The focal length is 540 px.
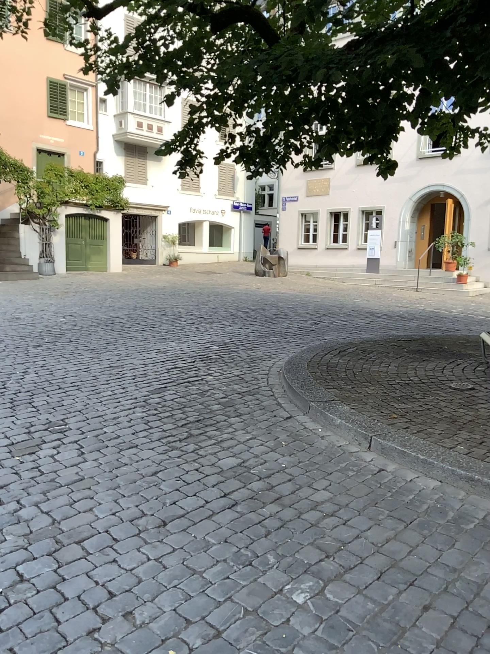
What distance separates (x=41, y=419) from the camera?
429 cm

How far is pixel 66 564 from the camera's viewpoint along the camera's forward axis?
2416 millimetres

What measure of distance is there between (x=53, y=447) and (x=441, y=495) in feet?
8.26

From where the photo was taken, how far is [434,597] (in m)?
2.22

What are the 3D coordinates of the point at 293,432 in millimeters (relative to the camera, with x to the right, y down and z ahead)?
(360, 809, 4117)

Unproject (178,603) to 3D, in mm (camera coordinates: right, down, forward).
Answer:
(-270, 1111, 2170)

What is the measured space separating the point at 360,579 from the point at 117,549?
3.64ft

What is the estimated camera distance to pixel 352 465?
11.5ft

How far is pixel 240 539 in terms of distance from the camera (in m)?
2.63

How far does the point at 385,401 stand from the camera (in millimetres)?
4562

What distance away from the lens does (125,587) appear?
226cm

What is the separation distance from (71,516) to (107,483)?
0.40 metres

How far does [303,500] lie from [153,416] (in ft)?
5.81

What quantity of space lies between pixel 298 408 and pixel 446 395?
51.9 inches

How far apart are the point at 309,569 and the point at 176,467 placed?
1287 millimetres

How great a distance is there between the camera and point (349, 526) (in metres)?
2.75

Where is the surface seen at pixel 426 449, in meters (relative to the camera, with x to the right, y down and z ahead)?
(1.18, 0.81, 3.55)

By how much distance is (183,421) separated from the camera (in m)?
4.31
